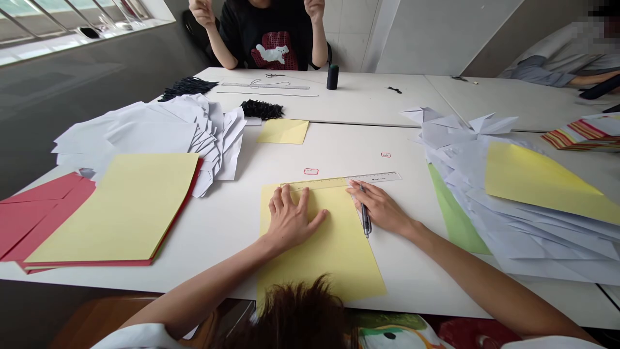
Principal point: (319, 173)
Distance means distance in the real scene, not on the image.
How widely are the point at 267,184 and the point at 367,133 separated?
1.280 feet

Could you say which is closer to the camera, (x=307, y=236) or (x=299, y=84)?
(x=307, y=236)

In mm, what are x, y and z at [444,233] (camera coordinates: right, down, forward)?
(261, 165, 319)

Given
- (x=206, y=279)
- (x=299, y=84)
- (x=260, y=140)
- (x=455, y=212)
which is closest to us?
(x=206, y=279)

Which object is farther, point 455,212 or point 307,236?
point 455,212

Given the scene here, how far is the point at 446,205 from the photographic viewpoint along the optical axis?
358mm

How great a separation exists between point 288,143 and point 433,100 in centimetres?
64.5

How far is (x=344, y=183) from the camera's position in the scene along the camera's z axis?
1.274 ft

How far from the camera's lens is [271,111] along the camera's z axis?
544 mm

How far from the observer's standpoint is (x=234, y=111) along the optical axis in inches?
17.79

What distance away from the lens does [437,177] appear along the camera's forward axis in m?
0.403

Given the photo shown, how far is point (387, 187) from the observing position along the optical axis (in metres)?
0.389

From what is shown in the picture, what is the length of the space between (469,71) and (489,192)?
2.066 metres

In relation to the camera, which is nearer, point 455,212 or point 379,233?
point 379,233

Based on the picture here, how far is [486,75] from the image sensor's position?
1505 millimetres

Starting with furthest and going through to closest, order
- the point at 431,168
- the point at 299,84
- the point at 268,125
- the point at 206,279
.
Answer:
the point at 299,84 > the point at 268,125 > the point at 431,168 > the point at 206,279

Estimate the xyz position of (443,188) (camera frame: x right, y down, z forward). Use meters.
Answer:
(0.311, 0.048, 0.383)

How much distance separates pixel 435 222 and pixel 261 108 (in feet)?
2.230

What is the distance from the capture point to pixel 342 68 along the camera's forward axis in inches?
56.13

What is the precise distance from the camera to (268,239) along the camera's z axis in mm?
261

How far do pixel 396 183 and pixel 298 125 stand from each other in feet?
1.301

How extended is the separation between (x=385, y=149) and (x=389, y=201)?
239 millimetres

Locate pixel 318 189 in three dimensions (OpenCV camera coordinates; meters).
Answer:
(-0.002, 0.050, 0.374)
